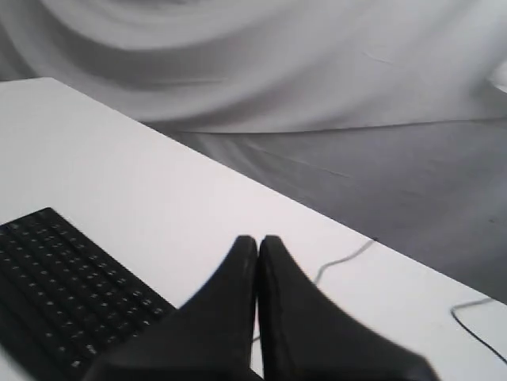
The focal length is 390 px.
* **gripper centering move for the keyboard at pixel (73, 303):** left 19.9 cm, then down 21.5 cm
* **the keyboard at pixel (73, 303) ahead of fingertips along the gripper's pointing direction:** 26.3 cm
